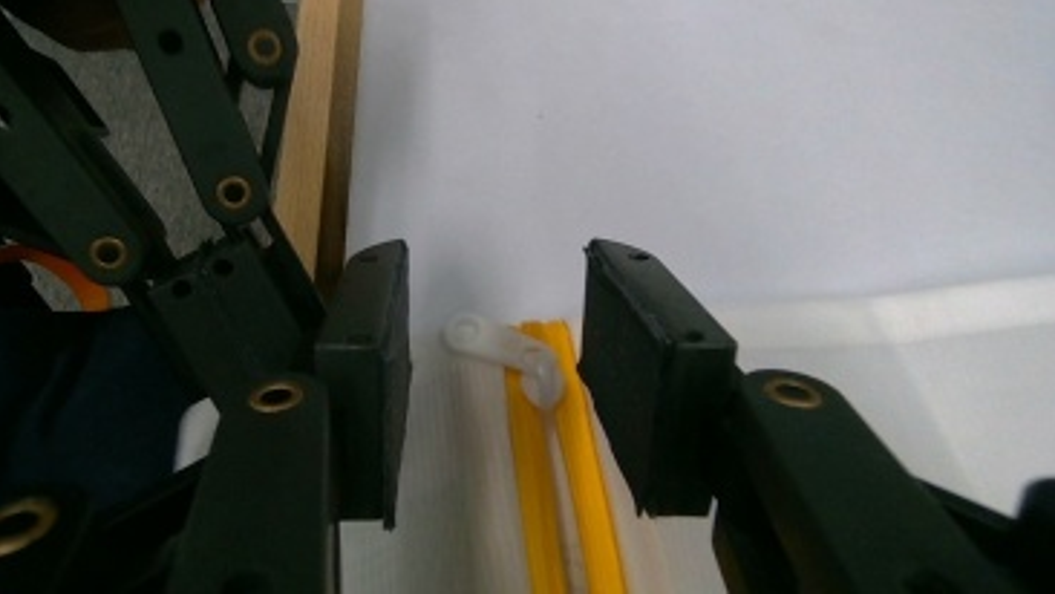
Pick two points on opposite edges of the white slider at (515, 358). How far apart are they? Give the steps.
Actual size ~ 2.6 cm
Edges: (454, 318), (562, 389)
Apparent size = sqrt((562 - 454)**2 + (389 - 318)**2) = 129 px
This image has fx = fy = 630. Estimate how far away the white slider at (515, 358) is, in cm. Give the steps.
Distance from the camera = focal length * actual size / apparent size = 630 * 2.6 / 129 = 12.7 cm
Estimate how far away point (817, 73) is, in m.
0.167
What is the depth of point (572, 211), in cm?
14.7
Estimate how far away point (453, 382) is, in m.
0.126
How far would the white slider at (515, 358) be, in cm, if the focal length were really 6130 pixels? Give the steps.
Distance from the camera = focal length * actual size / apparent size = 6130 * 2.6 / 129 = 123.6 cm
